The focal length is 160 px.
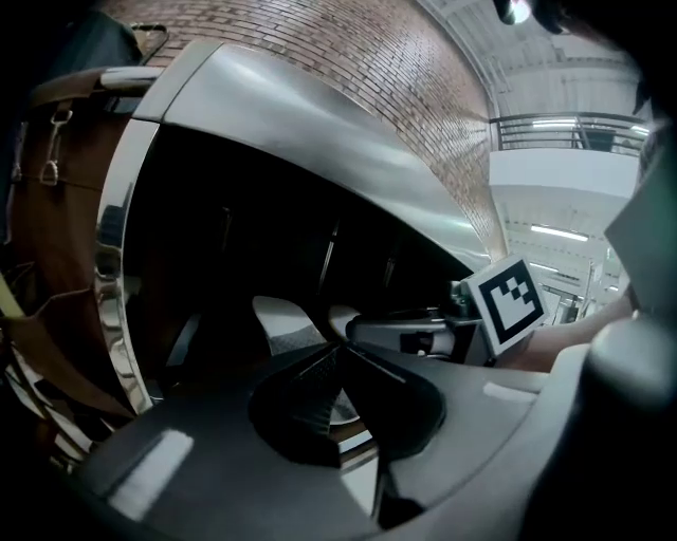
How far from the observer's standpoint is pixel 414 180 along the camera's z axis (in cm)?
14.2

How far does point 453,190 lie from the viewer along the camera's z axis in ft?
3.61

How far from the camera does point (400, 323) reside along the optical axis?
143mm

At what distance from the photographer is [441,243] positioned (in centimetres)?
19.8

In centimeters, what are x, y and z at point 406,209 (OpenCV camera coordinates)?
(6.8, -5.8, 14.7)

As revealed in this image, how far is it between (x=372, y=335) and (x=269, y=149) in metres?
0.18

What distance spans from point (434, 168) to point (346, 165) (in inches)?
48.72

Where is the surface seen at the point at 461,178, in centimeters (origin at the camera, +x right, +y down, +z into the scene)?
(113.1, -82.6, 113.9)

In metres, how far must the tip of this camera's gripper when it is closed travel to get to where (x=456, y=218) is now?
0.24

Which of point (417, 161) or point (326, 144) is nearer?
point (326, 144)

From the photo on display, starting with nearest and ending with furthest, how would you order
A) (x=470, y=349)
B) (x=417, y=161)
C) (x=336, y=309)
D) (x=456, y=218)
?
1. (x=470, y=349)
2. (x=417, y=161)
3. (x=456, y=218)
4. (x=336, y=309)

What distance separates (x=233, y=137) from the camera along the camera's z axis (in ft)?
0.22

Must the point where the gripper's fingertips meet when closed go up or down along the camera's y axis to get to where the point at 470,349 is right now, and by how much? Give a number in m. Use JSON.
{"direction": "down", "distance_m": 0.022}

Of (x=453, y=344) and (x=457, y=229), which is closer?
(x=453, y=344)

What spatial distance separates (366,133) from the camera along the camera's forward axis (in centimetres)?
10.5

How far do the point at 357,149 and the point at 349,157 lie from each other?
0.01 m

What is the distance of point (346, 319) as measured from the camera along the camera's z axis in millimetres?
381

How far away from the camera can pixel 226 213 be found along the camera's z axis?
38.1cm

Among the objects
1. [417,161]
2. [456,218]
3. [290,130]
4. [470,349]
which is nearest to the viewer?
[290,130]

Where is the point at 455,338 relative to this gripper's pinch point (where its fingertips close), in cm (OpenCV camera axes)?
(9.6, 1.0, 0.7)

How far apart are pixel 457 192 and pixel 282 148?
5.329ft

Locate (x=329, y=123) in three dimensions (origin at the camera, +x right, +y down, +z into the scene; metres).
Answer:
(-0.007, -0.102, 0.090)

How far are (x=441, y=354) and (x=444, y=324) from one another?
0.099 feet

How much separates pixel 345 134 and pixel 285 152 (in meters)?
0.05

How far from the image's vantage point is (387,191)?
129mm

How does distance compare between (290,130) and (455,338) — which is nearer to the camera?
(290,130)

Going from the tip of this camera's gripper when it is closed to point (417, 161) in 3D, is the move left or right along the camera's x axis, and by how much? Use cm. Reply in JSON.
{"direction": "right", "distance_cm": 7.4}
